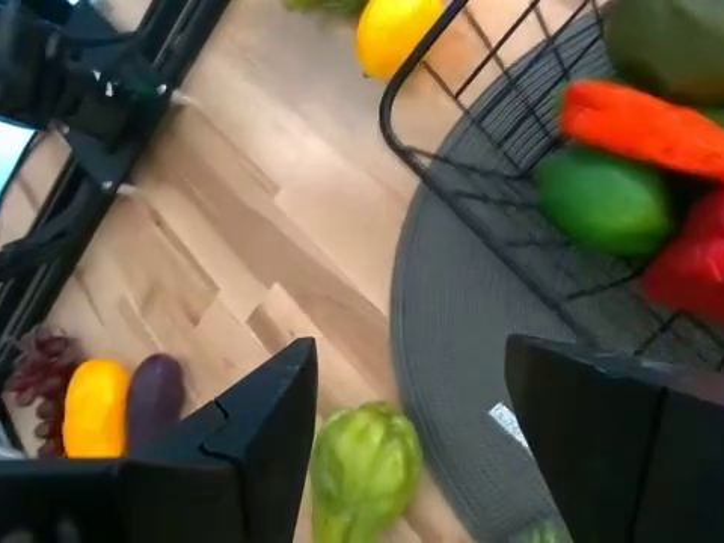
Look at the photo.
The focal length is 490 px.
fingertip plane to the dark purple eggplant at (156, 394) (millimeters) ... 236
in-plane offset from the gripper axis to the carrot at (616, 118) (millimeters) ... right: 100, then up: 44
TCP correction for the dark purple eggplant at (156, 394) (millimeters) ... left: 182, then down: 173
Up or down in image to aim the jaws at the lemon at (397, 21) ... up
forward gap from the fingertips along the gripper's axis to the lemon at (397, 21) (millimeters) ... 255
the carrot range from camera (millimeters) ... 218
